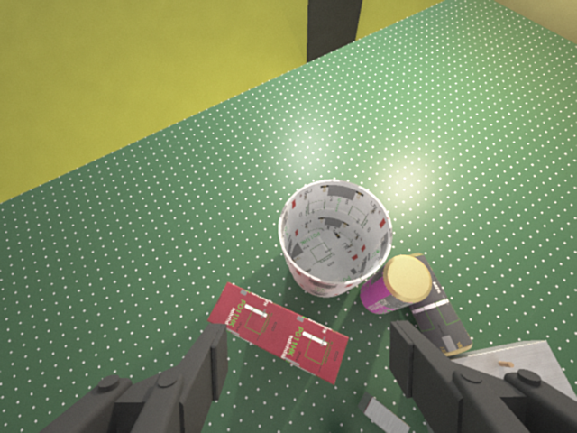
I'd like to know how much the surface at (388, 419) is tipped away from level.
about 0 deg

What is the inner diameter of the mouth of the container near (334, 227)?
about 12.7 cm

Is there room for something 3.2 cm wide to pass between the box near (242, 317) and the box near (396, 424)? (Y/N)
Y

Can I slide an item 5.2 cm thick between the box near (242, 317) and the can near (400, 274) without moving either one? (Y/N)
Y

